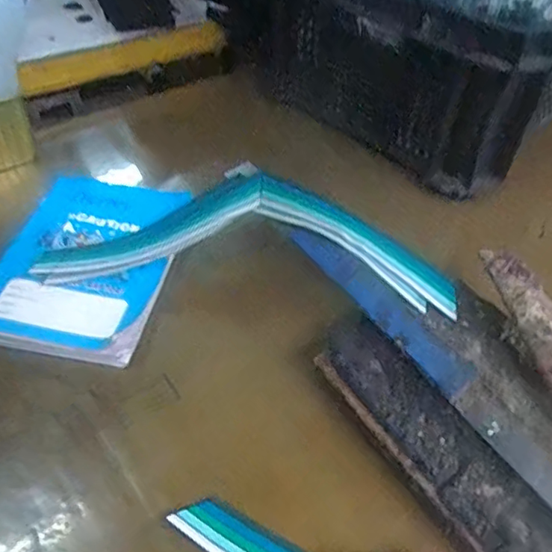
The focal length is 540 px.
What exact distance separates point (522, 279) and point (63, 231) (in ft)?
1.35

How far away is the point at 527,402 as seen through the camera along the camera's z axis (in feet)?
1.29

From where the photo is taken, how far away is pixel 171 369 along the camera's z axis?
1.442ft

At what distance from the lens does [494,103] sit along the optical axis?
1.788 feet

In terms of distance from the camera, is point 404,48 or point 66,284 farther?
point 404,48

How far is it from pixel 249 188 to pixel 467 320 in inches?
9.16

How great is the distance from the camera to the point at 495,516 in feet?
1.10

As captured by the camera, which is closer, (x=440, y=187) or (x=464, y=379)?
(x=464, y=379)

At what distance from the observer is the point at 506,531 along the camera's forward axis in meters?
0.33

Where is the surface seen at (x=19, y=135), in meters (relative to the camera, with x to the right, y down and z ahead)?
(-0.292, -0.159, 0.624)

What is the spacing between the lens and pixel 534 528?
1.073 ft

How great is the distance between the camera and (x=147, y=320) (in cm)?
47.2

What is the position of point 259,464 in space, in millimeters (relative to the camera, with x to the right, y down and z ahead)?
(-12, 138, 394)

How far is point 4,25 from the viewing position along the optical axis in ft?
2.00

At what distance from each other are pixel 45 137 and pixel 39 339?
315mm

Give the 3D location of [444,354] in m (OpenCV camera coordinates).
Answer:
(0.118, 0.055, 0.381)

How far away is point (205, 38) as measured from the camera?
0.84 meters

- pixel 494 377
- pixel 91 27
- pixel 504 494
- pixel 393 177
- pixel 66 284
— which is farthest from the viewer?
pixel 91 27

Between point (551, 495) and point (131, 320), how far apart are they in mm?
335

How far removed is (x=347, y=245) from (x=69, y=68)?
49.1cm

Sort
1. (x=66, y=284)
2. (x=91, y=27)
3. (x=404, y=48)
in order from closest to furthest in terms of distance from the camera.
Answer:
(x=66, y=284) → (x=404, y=48) → (x=91, y=27)

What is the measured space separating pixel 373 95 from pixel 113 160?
35.9 centimetres

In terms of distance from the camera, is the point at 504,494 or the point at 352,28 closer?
the point at 504,494
